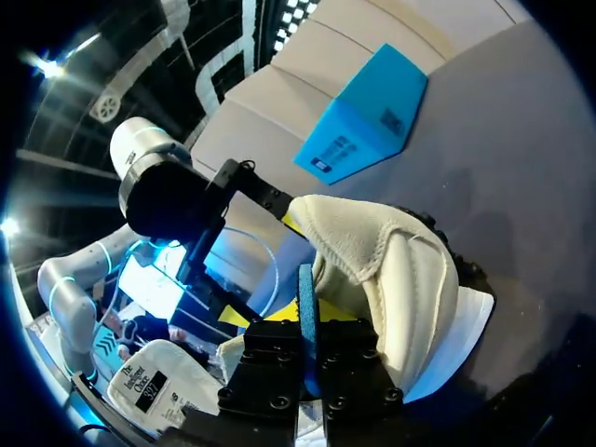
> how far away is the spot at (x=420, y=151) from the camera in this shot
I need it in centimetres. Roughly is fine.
Roughly 24 centimetres from the viewpoint.
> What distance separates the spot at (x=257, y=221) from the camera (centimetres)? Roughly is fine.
Estimated at 184 centimetres.
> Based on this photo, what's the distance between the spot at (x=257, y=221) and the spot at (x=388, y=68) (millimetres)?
Roughly 1716 millimetres in a straight line.
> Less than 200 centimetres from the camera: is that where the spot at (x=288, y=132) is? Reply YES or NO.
YES
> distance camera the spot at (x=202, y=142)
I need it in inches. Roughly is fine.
It's roughly 62 inches from the lens.
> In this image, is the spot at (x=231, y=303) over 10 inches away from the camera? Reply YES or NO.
NO
